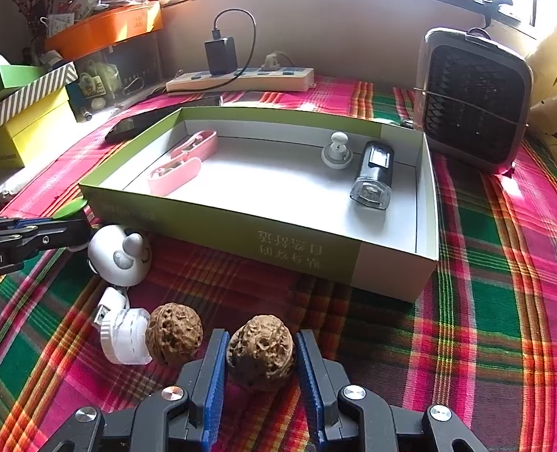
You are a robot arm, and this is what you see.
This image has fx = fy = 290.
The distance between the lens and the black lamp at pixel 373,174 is 7 inches.
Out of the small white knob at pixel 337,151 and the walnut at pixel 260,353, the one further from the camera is the small white knob.
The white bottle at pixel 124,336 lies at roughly 4 inches from the camera.
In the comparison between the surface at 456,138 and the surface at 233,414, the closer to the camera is the surface at 233,414.
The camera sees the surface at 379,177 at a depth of 7 inches.
